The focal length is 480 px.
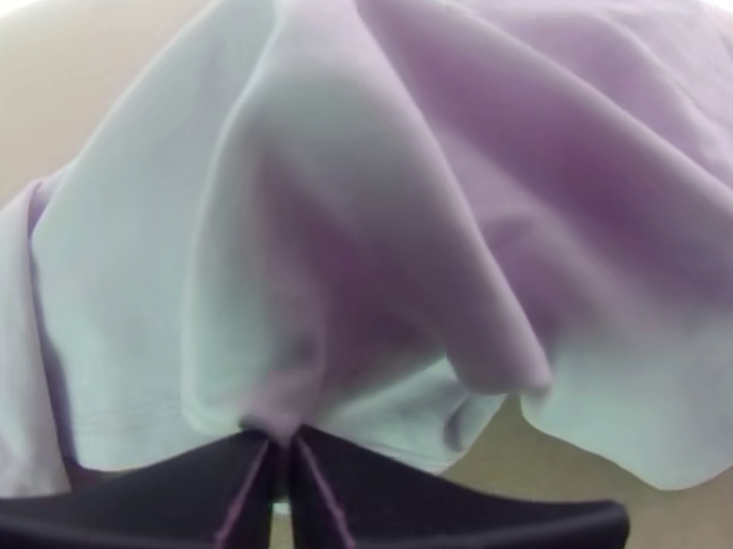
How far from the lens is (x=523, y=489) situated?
0.498ft

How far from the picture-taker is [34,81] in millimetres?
205

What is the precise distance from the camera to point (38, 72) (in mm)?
208

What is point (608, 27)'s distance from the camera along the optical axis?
17.8 cm

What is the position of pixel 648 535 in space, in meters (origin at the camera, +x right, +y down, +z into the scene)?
(0.120, 0.099, 0.148)

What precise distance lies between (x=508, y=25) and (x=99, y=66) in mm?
203

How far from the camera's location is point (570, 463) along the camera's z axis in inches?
6.17

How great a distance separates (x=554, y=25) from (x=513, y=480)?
0.185m

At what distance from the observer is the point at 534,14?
0.601 feet

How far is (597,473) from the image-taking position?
0.156m

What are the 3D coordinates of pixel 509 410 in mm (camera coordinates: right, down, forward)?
(53, 47, 163)

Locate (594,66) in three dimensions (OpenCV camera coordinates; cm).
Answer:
(10.2, -9.0, 17.8)

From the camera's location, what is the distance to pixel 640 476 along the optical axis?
15.0 cm

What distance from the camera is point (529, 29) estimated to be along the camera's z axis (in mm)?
181
